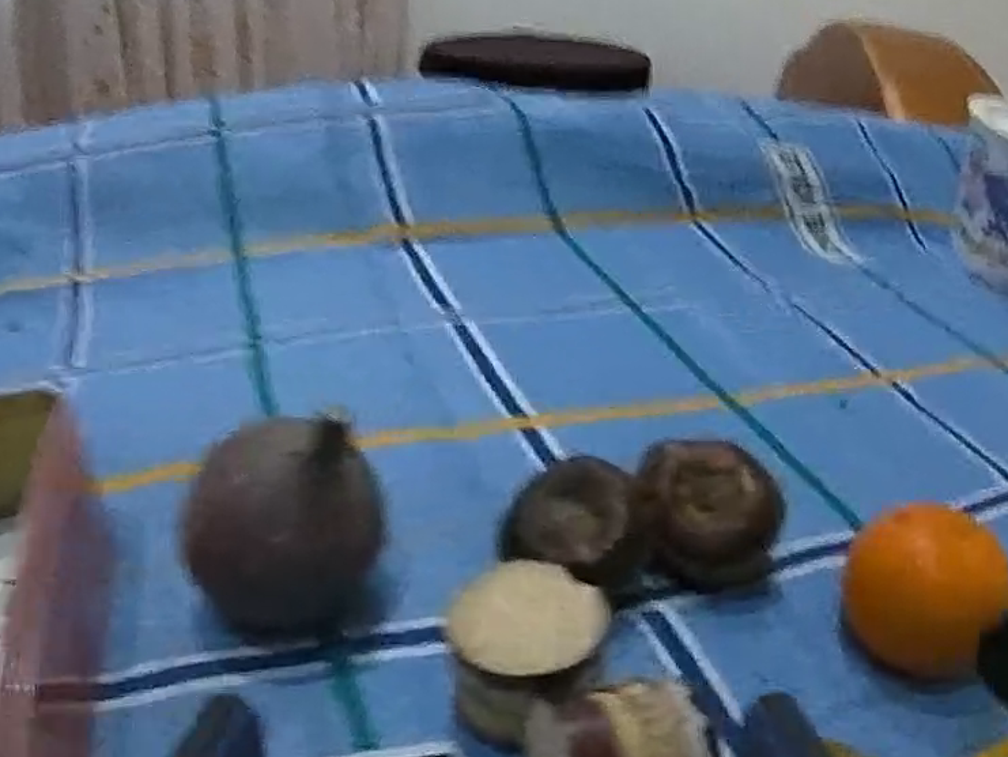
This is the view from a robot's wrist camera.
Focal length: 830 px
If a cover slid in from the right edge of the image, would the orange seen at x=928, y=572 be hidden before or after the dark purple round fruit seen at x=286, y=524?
Before
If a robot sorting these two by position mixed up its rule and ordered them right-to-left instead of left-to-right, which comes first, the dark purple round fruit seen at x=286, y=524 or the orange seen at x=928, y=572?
The orange
